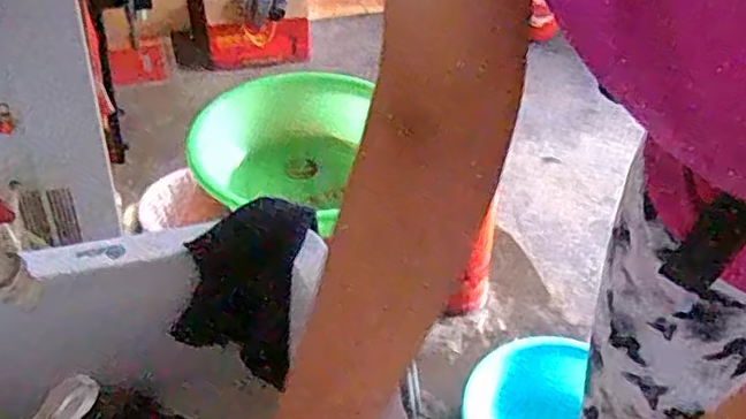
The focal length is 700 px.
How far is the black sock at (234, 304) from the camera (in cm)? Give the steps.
Endpoints: (292, 202), (254, 376)
Actual size: about 14.8 cm
Size in the image = sqrt((292 - 254)^2 + (376 - 202)^2) = 178 px
Depth = focal length * actual size / size in the image = 700 * 14.8 / 178 = 58.2 cm
